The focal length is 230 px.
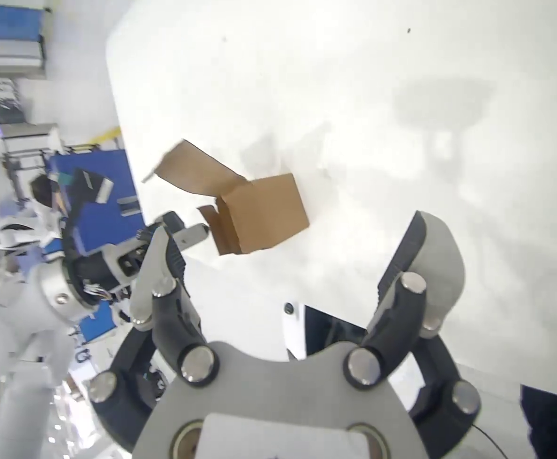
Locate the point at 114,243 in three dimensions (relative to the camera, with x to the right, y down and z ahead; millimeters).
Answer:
(-901, 78, 1220)

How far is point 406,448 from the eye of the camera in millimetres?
48

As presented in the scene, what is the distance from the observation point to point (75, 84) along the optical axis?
291.4cm

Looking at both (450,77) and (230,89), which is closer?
(450,77)

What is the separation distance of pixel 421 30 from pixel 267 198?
212 mm

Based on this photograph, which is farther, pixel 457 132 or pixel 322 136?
pixel 322 136

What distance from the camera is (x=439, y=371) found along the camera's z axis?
0.074 m

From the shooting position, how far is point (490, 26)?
0.146 m

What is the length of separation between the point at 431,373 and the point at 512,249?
191 millimetres

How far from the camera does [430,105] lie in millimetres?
190

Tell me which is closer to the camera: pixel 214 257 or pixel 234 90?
pixel 234 90

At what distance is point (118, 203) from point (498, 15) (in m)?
1.457

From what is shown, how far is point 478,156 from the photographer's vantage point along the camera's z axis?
182mm

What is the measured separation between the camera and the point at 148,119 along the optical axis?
52.5 cm

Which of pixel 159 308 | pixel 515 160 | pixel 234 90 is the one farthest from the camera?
pixel 234 90

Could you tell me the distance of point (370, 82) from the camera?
212 mm

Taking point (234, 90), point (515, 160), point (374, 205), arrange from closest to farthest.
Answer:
point (515, 160) → point (374, 205) → point (234, 90)

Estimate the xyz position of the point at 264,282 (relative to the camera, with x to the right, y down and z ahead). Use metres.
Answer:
(-0.020, 0.096, 0.420)

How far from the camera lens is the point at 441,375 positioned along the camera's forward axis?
0.239 ft

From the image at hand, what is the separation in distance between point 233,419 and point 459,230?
0.801 ft

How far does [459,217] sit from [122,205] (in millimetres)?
1420

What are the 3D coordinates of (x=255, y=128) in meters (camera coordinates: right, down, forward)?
(-0.030, -0.149, 0.320)

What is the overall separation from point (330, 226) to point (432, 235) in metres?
0.212
